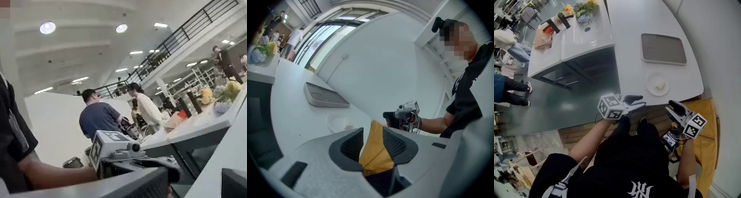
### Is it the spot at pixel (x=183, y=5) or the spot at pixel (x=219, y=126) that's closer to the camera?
the spot at pixel (x=219, y=126)

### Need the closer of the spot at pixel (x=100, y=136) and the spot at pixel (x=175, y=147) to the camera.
the spot at pixel (x=100, y=136)

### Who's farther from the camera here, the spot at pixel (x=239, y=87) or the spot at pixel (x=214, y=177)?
the spot at pixel (x=239, y=87)

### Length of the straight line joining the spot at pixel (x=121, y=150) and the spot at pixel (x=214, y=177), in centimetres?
23.5cm

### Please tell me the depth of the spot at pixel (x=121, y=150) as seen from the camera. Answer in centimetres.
30.0cm

